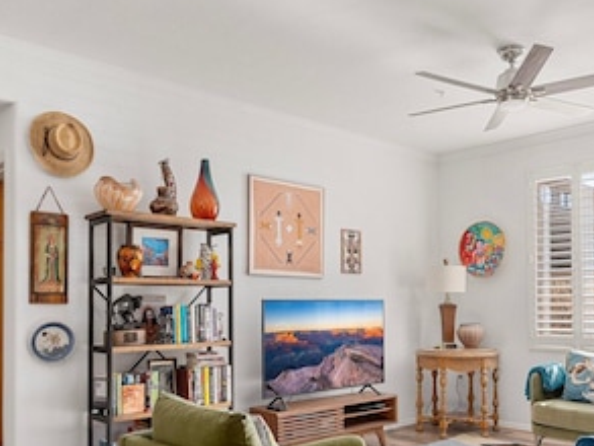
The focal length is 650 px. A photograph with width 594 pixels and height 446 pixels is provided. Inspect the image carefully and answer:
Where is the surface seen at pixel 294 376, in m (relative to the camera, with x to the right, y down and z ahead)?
(-0.01, 1.17, 4.83)

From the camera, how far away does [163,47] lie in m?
3.96

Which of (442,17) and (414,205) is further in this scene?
(414,205)

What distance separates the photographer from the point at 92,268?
400 centimetres

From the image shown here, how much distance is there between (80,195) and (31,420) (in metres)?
1.35

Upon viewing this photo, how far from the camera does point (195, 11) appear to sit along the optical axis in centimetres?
349

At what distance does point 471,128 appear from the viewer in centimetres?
544

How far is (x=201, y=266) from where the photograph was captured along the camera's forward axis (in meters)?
4.23

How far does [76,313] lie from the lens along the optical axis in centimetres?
403

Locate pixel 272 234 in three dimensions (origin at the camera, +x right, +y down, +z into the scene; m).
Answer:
(-0.17, 0.10, 4.98)

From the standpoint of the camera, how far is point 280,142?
5.16 m

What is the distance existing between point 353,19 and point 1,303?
3.58 metres

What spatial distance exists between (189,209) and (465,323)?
10.0 ft

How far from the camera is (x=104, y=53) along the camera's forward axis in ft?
13.4

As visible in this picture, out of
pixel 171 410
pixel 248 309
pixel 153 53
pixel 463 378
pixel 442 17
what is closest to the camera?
pixel 171 410

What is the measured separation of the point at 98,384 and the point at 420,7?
2.73 metres

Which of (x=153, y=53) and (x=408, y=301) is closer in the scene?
(x=153, y=53)

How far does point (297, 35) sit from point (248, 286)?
1908 millimetres

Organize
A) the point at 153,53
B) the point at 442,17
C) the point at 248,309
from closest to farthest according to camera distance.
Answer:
the point at 442,17 → the point at 153,53 → the point at 248,309

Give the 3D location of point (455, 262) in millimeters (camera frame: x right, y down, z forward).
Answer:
(1557, 394, 6178)

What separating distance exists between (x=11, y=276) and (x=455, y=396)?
4068 mm

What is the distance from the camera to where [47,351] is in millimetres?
3842

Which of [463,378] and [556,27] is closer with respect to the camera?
[556,27]
